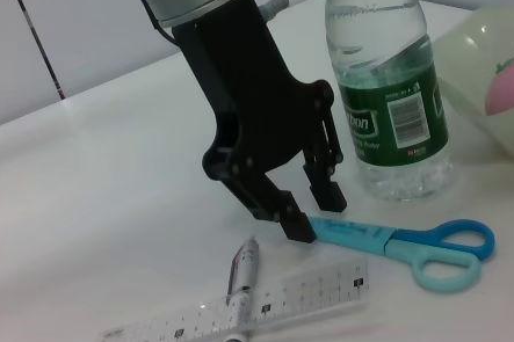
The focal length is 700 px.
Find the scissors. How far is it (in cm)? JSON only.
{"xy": [414, 247], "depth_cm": 39.0}
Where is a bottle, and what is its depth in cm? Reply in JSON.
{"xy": [378, 41], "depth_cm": 38.9}
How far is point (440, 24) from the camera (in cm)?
71.4
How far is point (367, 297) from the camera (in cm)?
37.1
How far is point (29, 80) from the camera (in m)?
0.81
